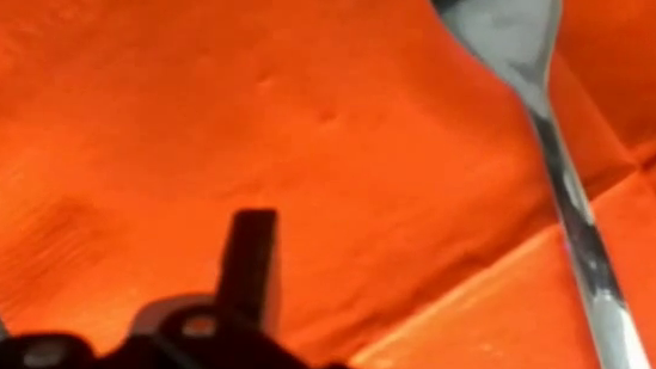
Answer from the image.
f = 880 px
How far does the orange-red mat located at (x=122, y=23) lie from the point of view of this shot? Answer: 17.7 cm.
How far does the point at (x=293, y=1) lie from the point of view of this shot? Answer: 17.3 cm.
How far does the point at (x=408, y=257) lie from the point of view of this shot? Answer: 18.0 cm.
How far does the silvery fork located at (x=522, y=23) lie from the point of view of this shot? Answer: 16.7 cm.
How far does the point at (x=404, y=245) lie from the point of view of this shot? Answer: 18.0 cm.
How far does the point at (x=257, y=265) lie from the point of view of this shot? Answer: 13.5 cm.
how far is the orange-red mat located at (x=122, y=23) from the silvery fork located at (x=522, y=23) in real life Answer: 8.0 cm.
